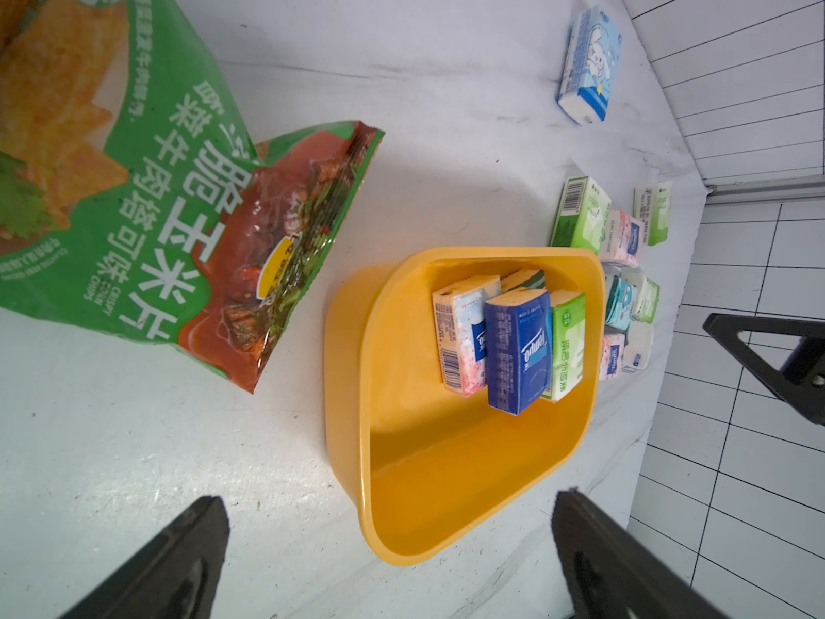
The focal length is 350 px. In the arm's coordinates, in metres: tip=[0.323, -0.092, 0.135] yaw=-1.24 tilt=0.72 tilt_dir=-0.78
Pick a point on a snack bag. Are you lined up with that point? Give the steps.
Snack bag: pixel (109, 187)
Where the gripper would land if lowered vertically: (256, 392)
Error right in the image ≈ -0.049 m
Error up in the image ≈ 0.083 m
Image right, in the arm's axes = (cos(yaw), sin(yaw)) = (cos(-1.24), sin(-1.24)) = (0.325, -0.946)
Image up, in the arm's axes = (-sin(yaw), cos(yaw)) = (0.946, 0.325)
Move = error right × image right + error up × image up = -0.049 × (0.325, -0.946) + 0.083 × (0.946, 0.325) = (0.063, 0.073) m
Target = tip + move = (0.323, -0.092) + (0.063, 0.073) = (0.386, -0.019) m
Length of the move = √(0.063² + 0.073²) = 0.096 m
Lined up (within 0.02 m)? 0.096 ≥ 0.02, so no
